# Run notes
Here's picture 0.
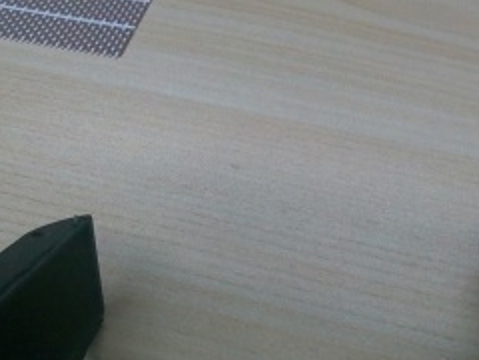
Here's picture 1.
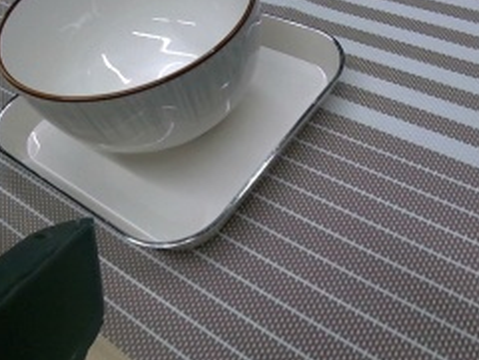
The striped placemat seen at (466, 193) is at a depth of 19 cm.
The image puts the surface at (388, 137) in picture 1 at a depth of 21 cm.
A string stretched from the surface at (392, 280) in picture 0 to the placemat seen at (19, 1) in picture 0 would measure 15 cm.
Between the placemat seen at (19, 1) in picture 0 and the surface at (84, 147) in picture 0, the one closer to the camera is the surface at (84, 147) in picture 0.
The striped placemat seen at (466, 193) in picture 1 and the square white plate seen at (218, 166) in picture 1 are 12 cm apart.
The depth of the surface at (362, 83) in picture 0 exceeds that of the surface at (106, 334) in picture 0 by 3 cm.
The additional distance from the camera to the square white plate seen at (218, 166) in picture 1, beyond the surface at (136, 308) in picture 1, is 3 cm.
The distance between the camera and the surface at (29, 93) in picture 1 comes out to 17 cm.
